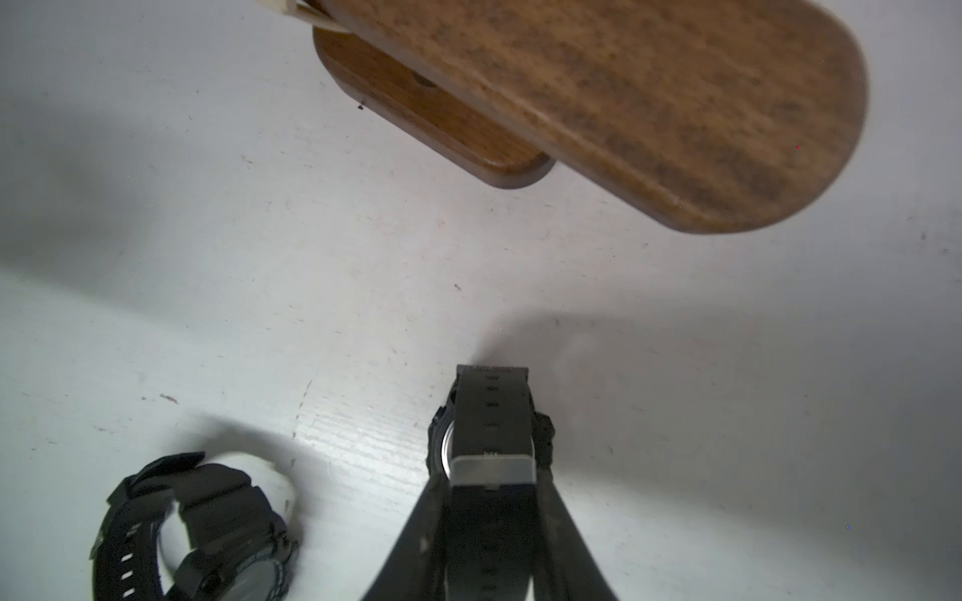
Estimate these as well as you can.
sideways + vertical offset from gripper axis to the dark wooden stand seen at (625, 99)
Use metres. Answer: Right 0.03 m; up 0.09 m
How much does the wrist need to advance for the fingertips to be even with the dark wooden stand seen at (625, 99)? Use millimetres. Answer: Approximately 32 mm
